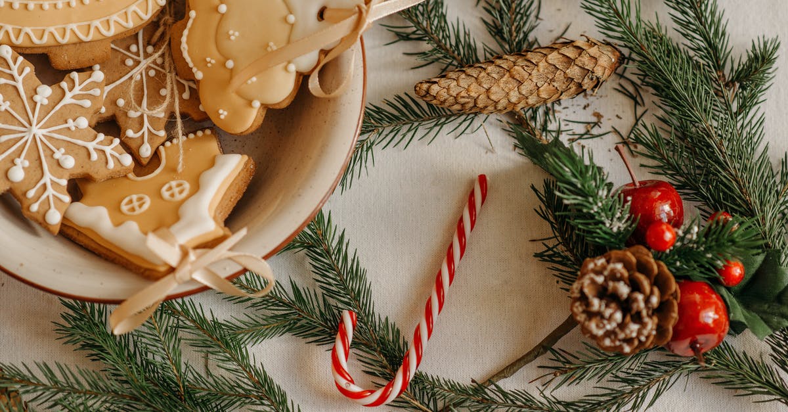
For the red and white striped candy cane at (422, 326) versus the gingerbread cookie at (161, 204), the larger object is the red and white striped candy cane.
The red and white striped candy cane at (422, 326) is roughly 5 cm across.
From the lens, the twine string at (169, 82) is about 40 cm away.
